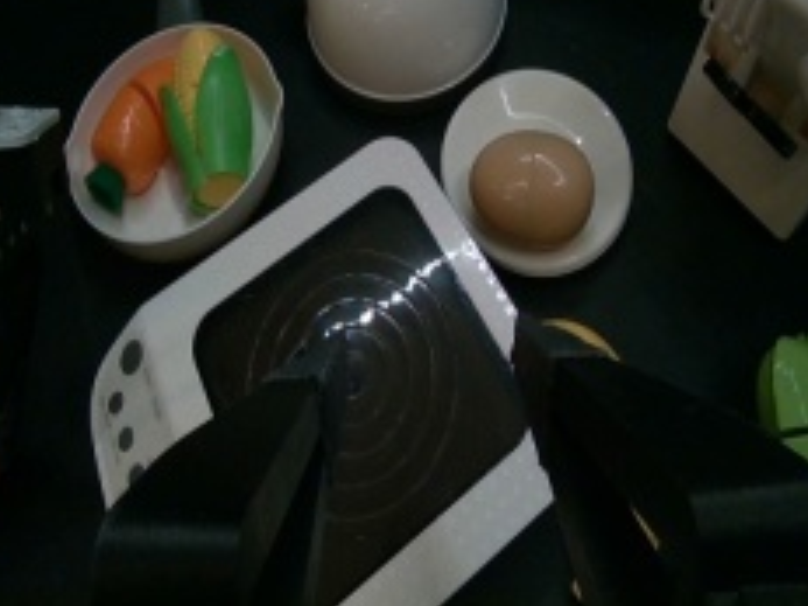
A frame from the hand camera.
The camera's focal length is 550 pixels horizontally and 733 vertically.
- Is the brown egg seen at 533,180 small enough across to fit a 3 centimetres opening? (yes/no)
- No.
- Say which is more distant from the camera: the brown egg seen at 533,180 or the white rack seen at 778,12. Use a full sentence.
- Checking the brown egg seen at 533,180 against the white rack seen at 778,12, the farther from the camera turns out to be the brown egg.
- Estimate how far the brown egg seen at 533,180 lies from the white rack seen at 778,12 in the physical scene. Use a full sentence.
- The vector from the white rack seen at 778,12 to the brown egg seen at 533,180 has a length of 9.5 centimetres.
